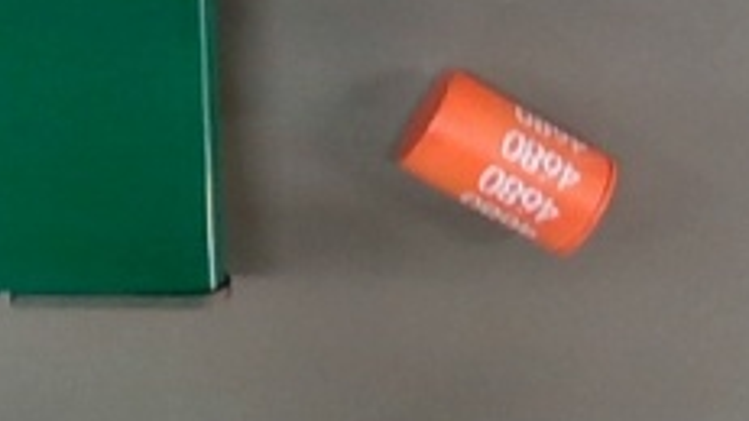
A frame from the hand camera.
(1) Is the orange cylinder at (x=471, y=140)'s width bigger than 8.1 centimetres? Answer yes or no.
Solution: no
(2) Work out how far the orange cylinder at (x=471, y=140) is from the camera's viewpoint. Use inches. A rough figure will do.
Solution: 19 inches or so.
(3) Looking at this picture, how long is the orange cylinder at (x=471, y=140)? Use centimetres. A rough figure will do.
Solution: 9 centimetres, roughly.
